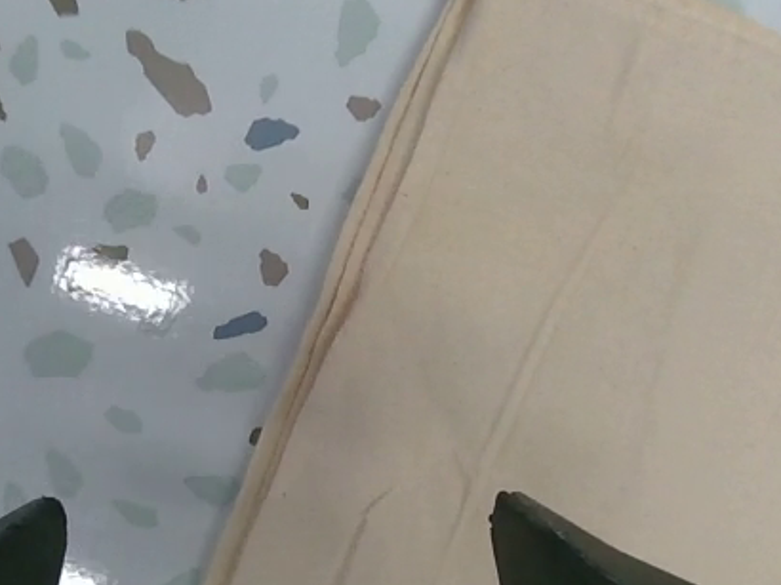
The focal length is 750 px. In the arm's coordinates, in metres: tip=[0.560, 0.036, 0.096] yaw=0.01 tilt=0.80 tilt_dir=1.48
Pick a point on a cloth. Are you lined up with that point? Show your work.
Cloth: pixel (620, 296)
Going straight down, the gripper lands at: (262, 450)
Error right in the image ≈ 0.114 m
Error up in the image ≈ 0.049 m
Image right, in the arm's axes = (cos(yaw), sin(yaw)) = (cos(0.01), sin(0.01)) = (1.000, 0.010)
Image up, in the arm's axes = (-sin(yaw), cos(yaw)) = (-0.010, 1.000)
Move = error right × image right + error up × image up = 0.114 × (1.000, 0.010) + 0.049 × (-0.010, 1.000) = (0.114, 0.050) m
Target = tip + move = (0.560, 0.036) + (0.114, 0.050) = (0.674, 0.086) m
Length of the move = √(0.114² + 0.050²) = 0.124 m
Lined up (within 0.02 m)? 0.124 ≥ 0.02, so no
